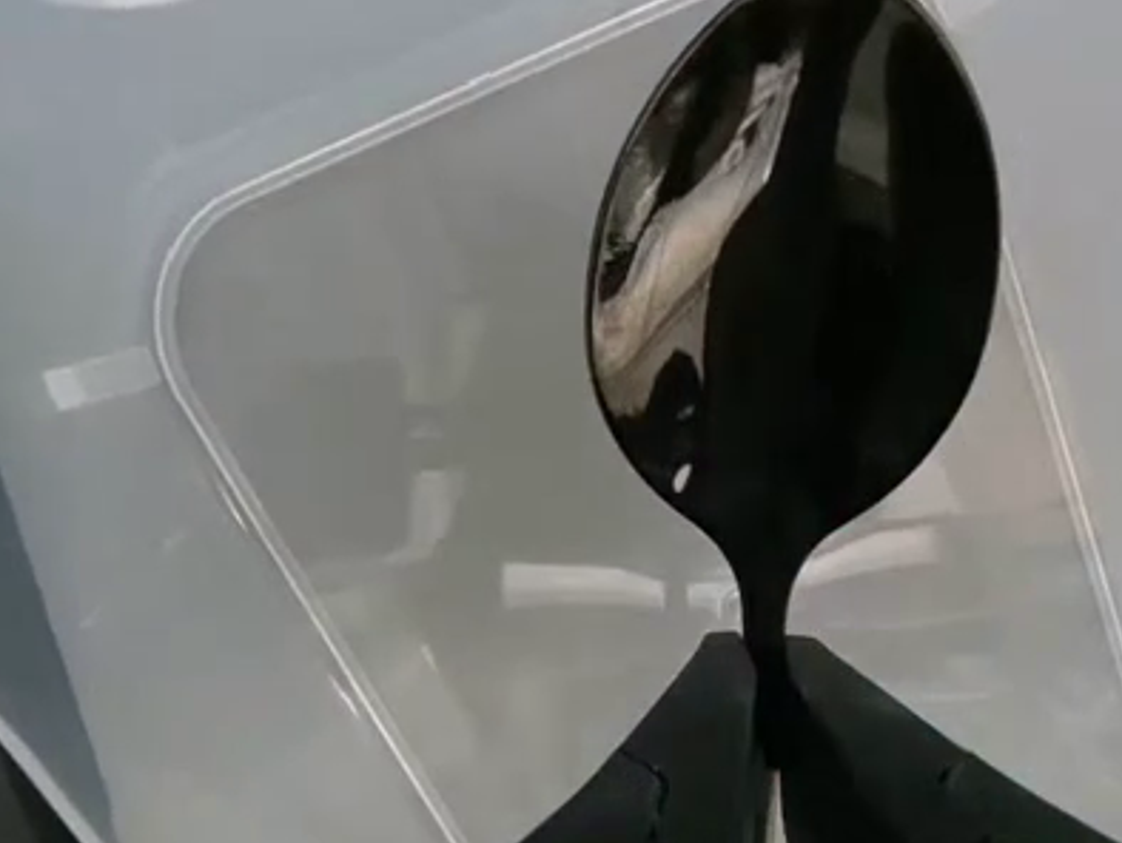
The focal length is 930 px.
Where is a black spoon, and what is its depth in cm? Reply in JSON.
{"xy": [793, 263], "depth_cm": 9.0}
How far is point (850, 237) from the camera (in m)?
0.089
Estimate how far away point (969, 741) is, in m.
0.161
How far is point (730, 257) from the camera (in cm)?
9.0
